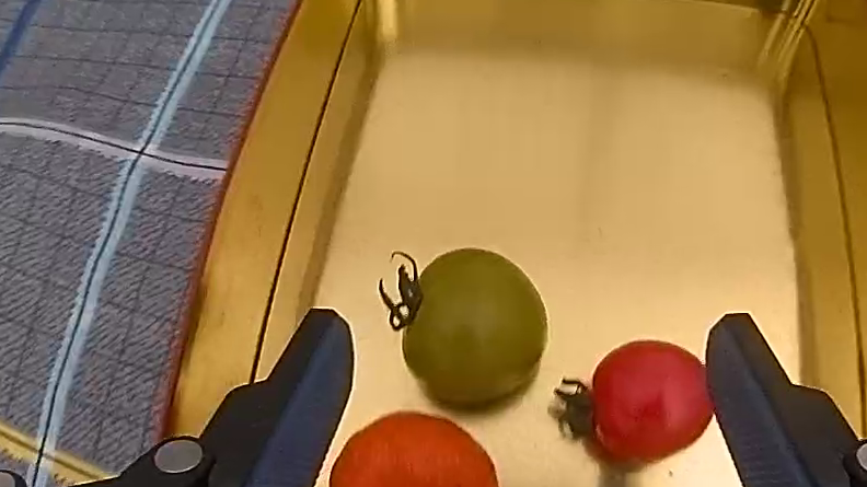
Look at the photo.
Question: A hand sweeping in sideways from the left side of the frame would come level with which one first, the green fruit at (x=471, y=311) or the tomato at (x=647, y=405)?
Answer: the green fruit

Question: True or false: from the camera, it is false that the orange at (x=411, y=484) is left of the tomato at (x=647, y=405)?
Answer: false

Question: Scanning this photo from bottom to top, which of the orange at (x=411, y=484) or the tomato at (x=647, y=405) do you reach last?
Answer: the tomato

